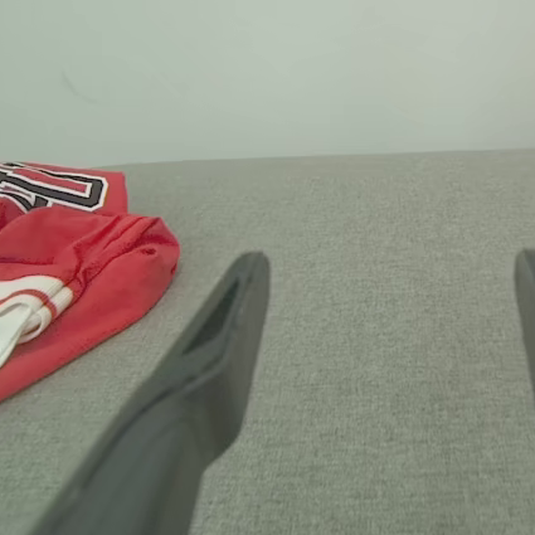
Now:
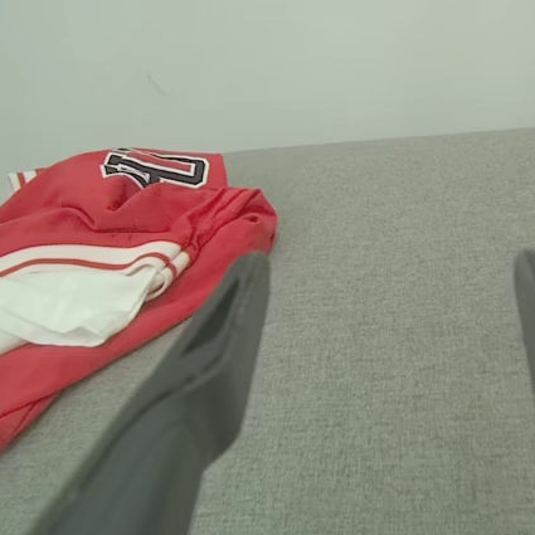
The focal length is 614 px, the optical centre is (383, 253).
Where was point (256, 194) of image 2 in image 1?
[155, 223]
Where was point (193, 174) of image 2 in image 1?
[88, 195]
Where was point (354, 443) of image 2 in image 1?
[240, 524]
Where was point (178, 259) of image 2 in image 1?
[58, 297]
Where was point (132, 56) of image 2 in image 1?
[46, 52]
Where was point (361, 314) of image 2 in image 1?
[264, 364]
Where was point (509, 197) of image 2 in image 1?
[434, 231]
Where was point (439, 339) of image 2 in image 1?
[347, 397]
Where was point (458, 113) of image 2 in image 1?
[394, 130]
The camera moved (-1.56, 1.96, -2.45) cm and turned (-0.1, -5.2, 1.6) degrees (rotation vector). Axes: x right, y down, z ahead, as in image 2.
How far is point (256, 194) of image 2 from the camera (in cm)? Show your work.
Match in image 1: (155, 223)
Lens distortion: small
Without the rotation = (155, 223) rotated by (0.1, 5.2, -1.6) degrees = (216, 228)
Parallax in x = 216 - 256 = -40 px
Pixels from centre = 216 - 383 = -167 px
Depth = (focal length * move right - pixels from centre * move ahead) / parallax = (614 * (-1.56) - (-167) * (-2.45)) / (-40) = (-957.84 - 409.15) / (-40) = -1366.99 / (-40) = 34.2 cm
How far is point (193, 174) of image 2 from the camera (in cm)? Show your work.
Match in image 1: (88, 195)
Lens distortion: small
Without the rotation = (88, 195) rotated by (0.1, 5.2, -1.6) degrees = (152, 203)
Parallax in x = 152 - 193 = -41 px
Pixels from centre = 152 - 383 = -231 px
Depth = (focal length * move right - pixels from centre * move ahead) / parallax = (614 * (-1.56) - (-231) * (-2.45)) / (-41) = (-957.84 - 565.95) / (-41) = -1523.79 / (-41) = 37.2 cm
